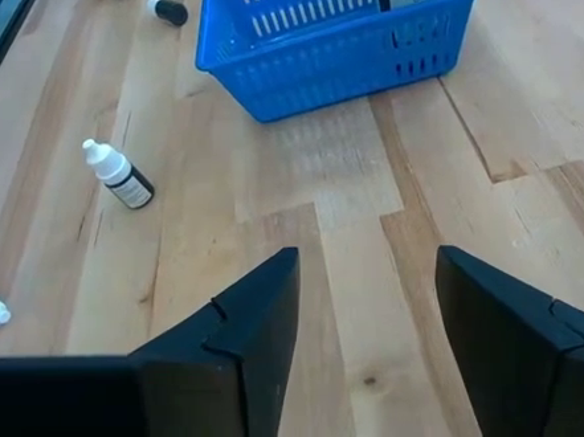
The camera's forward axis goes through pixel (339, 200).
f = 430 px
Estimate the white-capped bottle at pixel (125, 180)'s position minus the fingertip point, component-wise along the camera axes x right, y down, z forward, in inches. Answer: (-5.0, -1.1, 5.0)
